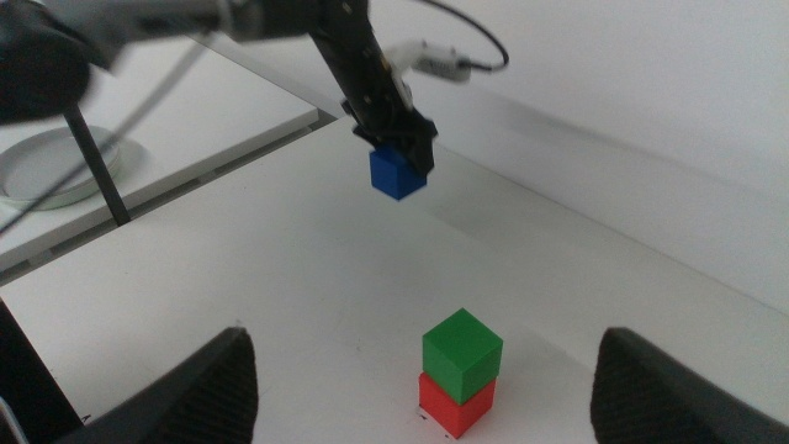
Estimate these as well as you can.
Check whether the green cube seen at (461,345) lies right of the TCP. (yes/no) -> yes
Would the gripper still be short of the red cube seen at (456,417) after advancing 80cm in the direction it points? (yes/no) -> no
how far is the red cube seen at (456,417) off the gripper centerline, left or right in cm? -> The horizontal offset in the image from the tool tip to the red cube seen at (456,417) is 5.0cm to the right.
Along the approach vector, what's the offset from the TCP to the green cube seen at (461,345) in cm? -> The fingertips would draw even with the green cube seen at (461,345) after a forward move of 30.5cm.
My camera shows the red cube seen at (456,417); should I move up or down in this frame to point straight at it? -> For pointing at the red cube seen at (456,417), the required shift in the wrist image is down.
